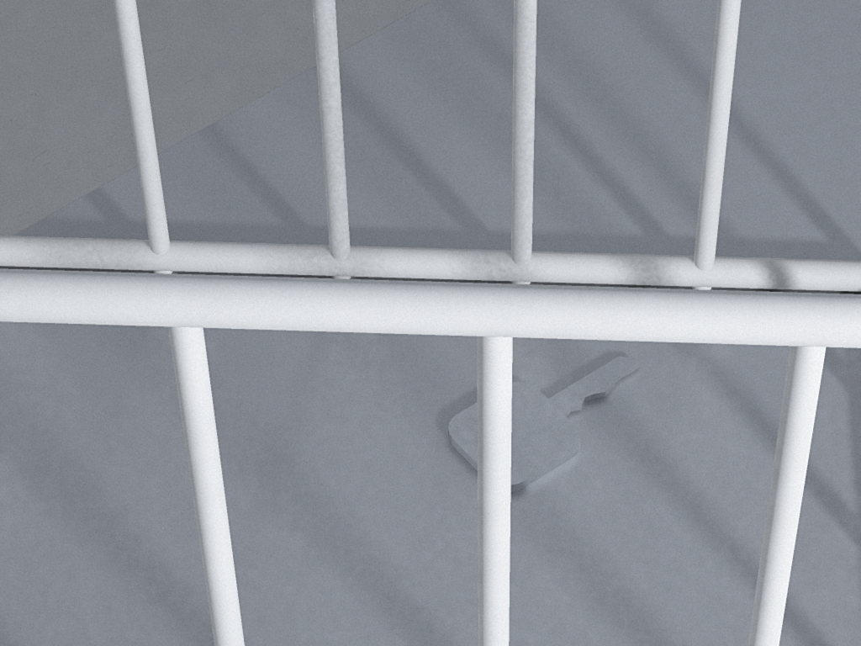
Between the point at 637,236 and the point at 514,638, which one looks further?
the point at 637,236

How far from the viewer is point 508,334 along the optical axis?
36.9 centimetres

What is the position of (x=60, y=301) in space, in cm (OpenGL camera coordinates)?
(-5.6, 0.3, -37.0)

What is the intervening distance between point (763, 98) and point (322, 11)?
6.51 inches

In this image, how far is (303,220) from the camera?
2.182 ft

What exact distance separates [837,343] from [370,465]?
256 mm

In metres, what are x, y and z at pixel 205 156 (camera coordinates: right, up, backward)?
(-0.062, 0.046, -0.682)

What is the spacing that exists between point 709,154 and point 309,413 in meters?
0.119

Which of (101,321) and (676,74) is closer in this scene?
(101,321)

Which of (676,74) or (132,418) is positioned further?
(676,74)

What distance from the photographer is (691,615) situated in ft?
1.896

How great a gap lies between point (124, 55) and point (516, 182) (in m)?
0.103

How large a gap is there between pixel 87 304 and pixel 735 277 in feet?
0.980

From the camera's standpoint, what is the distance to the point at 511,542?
0.593 meters

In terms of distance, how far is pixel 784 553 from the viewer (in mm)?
408

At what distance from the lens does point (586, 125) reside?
2.255ft

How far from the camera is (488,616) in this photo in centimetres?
42.7

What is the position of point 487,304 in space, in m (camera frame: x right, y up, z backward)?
(0.008, 0.003, -0.367)

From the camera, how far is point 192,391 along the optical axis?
385mm

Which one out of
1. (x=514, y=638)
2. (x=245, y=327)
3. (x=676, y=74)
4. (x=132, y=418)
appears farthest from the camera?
(x=676, y=74)

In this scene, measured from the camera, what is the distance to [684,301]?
36.6 centimetres

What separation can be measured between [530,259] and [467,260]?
16 millimetres

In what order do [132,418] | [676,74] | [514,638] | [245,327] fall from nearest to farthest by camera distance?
[245,327] < [514,638] < [132,418] < [676,74]
